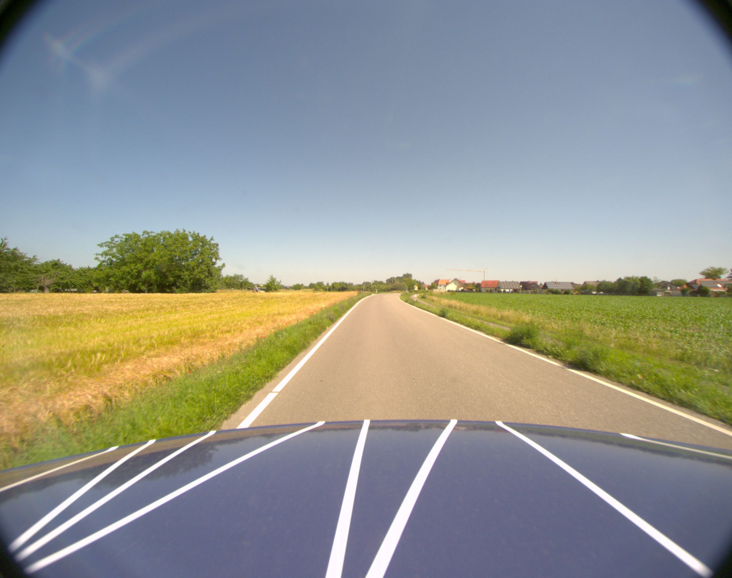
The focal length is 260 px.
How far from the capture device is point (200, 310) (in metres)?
20.4

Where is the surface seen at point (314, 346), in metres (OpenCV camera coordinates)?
(-1.55, 1.61, 7.58)

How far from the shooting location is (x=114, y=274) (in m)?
37.1

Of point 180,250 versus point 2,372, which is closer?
point 2,372

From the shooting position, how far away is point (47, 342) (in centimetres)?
907

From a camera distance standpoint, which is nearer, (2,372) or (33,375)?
(33,375)

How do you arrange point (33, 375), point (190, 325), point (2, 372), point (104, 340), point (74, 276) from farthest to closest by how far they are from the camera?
1. point (74, 276)
2. point (190, 325)
3. point (104, 340)
4. point (2, 372)
5. point (33, 375)

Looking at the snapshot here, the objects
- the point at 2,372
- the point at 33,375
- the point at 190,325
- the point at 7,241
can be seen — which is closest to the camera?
the point at 33,375

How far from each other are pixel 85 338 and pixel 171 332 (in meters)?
2.94

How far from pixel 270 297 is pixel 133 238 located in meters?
22.1

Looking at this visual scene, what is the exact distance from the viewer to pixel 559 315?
26104mm

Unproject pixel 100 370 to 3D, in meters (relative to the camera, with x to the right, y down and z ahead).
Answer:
(-5.64, 1.67, 5.44)

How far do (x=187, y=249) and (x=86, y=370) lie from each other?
3921cm

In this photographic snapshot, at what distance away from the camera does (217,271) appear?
42843mm

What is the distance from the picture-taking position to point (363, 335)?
9.20 meters

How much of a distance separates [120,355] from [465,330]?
11223 mm

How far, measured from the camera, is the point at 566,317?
2260cm

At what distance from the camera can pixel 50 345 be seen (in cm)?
890

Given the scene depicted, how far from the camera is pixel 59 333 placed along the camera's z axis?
1066 centimetres

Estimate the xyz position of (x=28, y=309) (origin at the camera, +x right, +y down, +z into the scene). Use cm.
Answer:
(-2441, 124, 1852)

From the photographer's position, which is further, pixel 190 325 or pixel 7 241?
pixel 7 241

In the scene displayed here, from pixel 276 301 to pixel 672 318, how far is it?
3759 centimetres

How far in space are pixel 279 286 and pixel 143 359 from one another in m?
56.6
